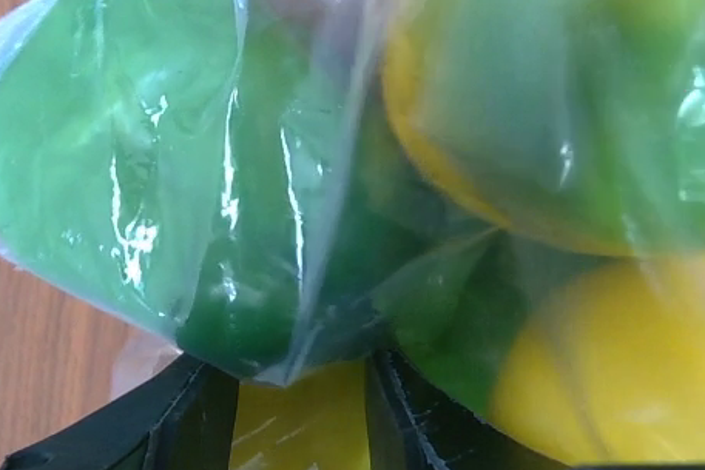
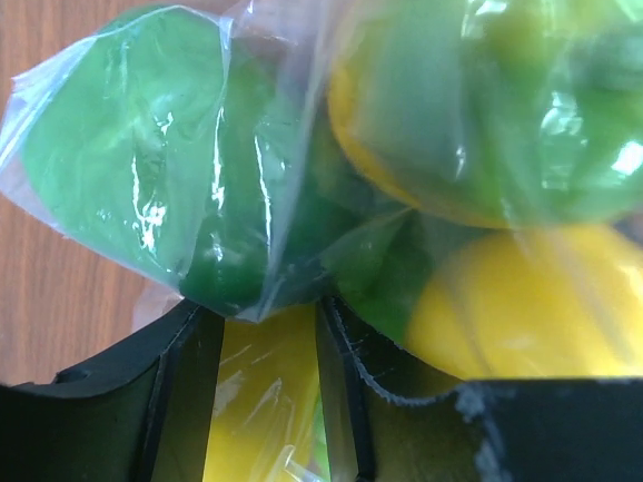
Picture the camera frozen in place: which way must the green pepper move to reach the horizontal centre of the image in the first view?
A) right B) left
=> A
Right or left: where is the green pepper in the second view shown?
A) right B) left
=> B
